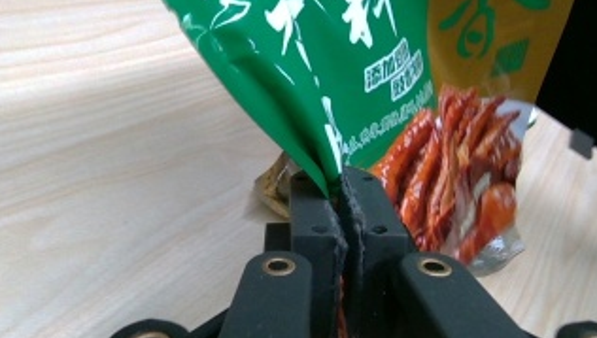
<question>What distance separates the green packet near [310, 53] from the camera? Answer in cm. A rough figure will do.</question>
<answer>About 9 cm</answer>
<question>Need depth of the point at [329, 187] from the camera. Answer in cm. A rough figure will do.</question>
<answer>About 10 cm</answer>
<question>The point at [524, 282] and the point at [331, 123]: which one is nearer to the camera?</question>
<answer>The point at [331, 123]</answer>
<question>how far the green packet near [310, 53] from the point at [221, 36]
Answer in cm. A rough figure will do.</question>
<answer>About 2 cm</answer>
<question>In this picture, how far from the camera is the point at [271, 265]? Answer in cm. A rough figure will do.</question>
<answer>About 7 cm</answer>
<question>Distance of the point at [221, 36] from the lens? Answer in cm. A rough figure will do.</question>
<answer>About 8 cm</answer>
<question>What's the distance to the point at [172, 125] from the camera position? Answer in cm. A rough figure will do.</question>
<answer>About 22 cm</answer>
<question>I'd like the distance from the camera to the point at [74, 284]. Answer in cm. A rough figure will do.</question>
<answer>About 15 cm</answer>
